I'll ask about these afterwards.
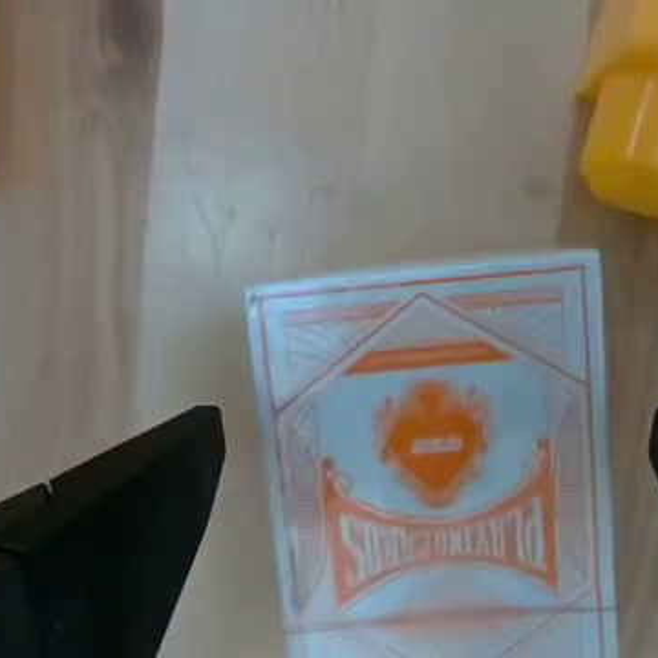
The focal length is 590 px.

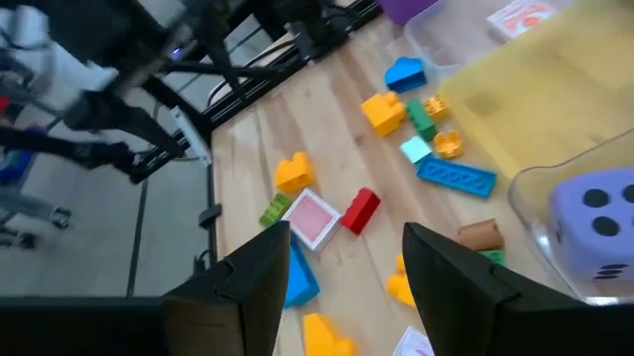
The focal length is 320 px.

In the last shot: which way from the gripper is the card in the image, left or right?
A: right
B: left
A
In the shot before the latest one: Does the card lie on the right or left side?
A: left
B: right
B
